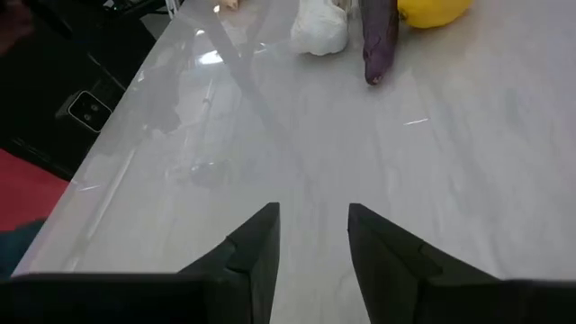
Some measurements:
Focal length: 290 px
1. If someone blew on the dark purple eggplant from the side facing the middle of the photo, which way would it drift in the image, left or right?
Right
2. From the camera's view, which way, right or left, would the dark purple eggplant need to slide to meet the gripper?
Left
